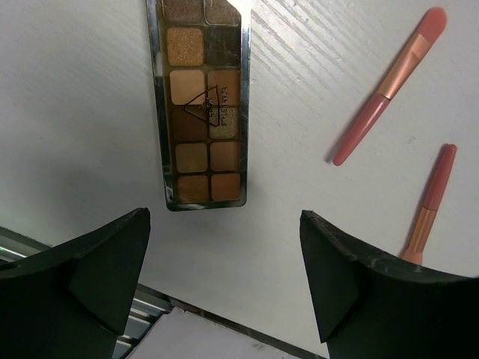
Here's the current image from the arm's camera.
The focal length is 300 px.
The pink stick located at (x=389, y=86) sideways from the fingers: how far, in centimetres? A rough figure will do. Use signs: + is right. +10
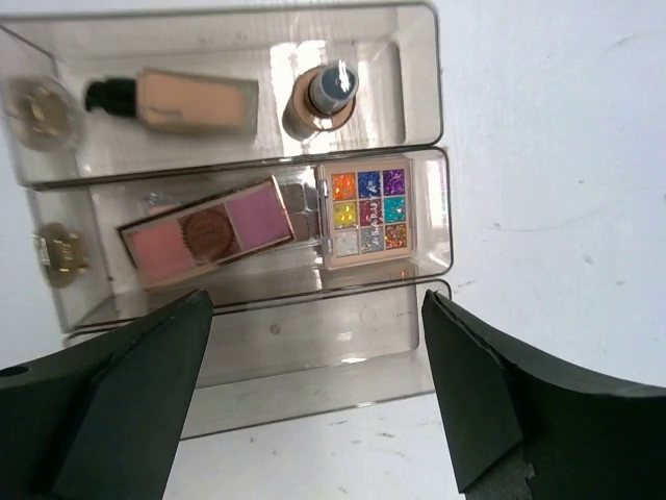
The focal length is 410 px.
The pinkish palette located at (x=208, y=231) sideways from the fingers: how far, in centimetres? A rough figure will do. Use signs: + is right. -7
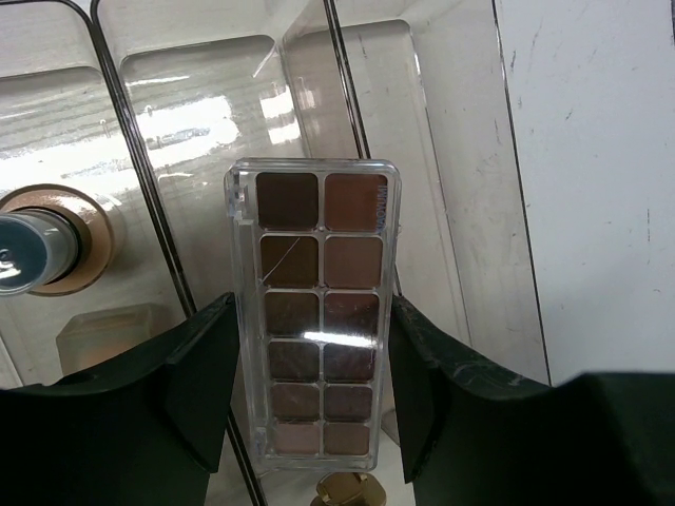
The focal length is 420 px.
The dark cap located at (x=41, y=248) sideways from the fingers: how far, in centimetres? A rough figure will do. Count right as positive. -6
